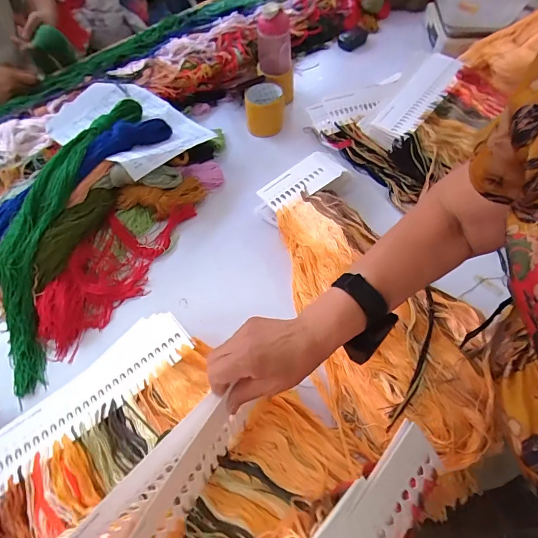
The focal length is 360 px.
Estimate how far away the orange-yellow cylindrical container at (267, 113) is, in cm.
78.1
